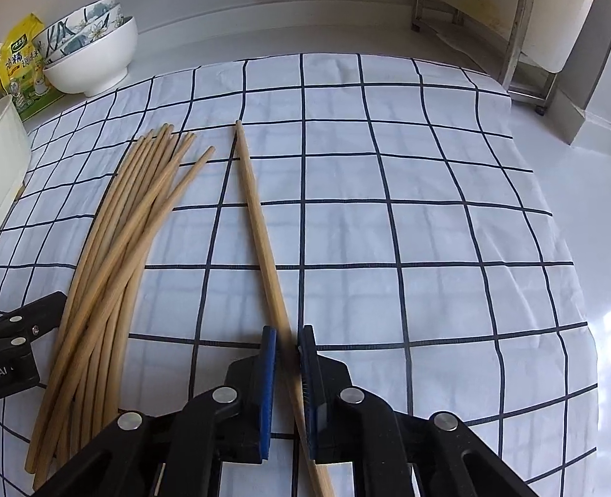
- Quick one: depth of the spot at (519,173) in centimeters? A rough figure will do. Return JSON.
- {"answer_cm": 18}
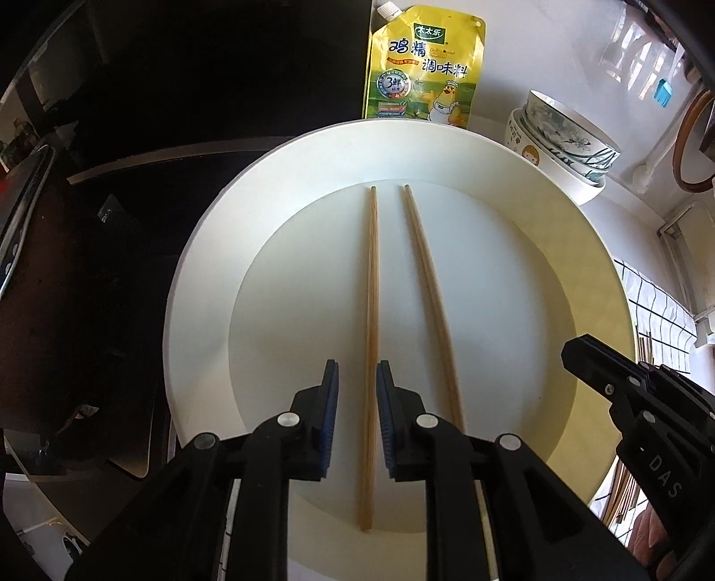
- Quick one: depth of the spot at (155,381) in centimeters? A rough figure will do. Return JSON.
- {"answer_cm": 15}
